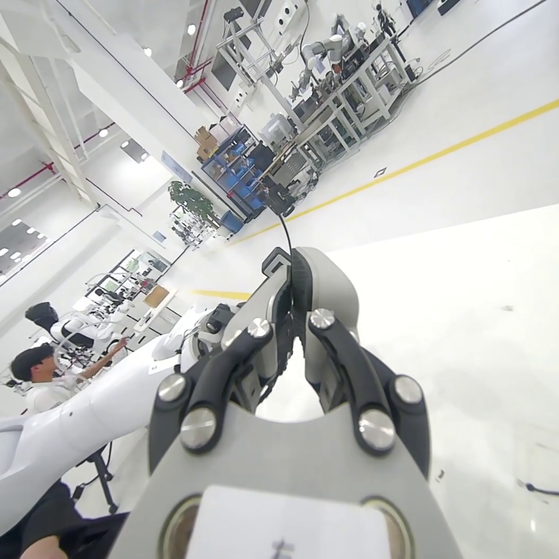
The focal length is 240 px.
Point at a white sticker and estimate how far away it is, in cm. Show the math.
Pixel: (237, 523)
Edge pixels: (196, 522), (385, 522)
Span in pixels = 385 - 196 = 189 px
Physical span: about 3.7 cm
Distance from the camera = focal length * physical span / span in pixels = 240 * 3.7 / 189 = 4.7 cm
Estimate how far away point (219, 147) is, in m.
4.695
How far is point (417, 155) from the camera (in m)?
2.239
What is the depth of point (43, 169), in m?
5.660
